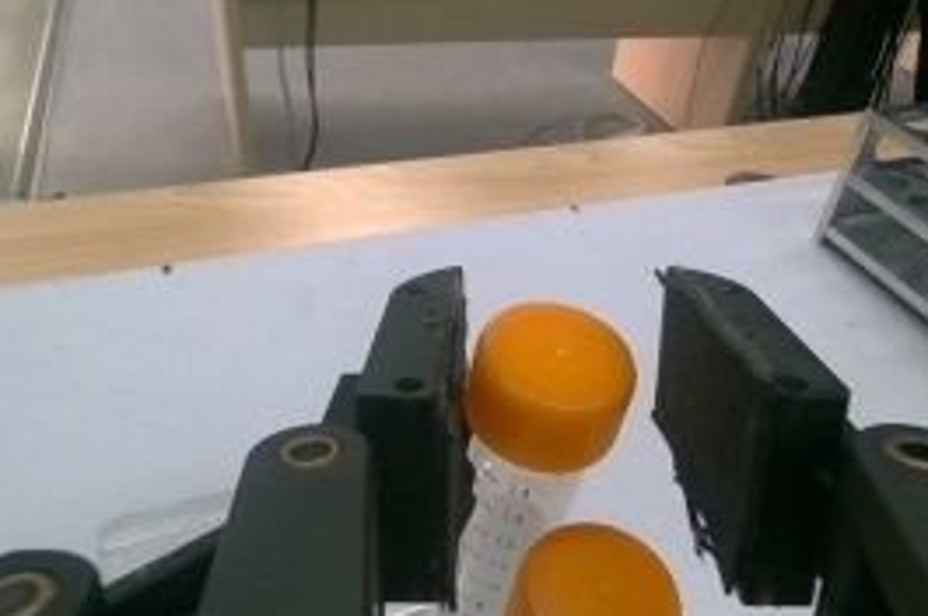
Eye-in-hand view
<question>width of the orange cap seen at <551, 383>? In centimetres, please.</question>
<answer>2.0 centimetres.</answer>
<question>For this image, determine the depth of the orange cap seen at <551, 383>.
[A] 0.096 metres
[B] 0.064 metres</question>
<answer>[A]</answer>
